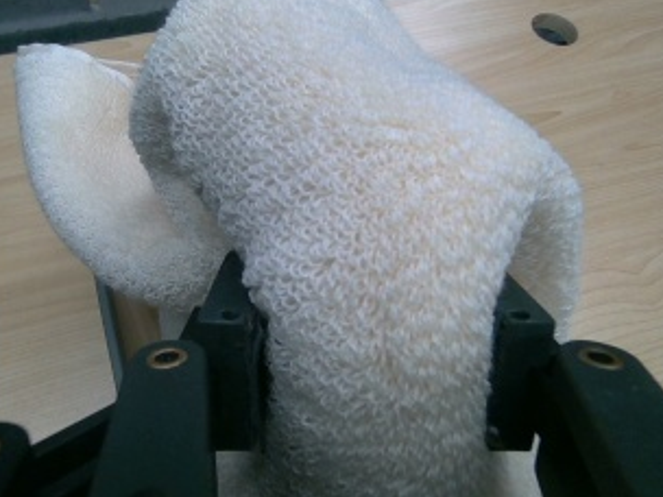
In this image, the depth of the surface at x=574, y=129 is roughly 44 cm.
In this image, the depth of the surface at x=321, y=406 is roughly 7 cm.
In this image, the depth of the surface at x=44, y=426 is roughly 27 cm.
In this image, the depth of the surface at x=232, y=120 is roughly 8 cm.
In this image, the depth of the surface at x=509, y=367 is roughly 7 cm.
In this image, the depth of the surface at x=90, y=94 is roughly 16 cm.
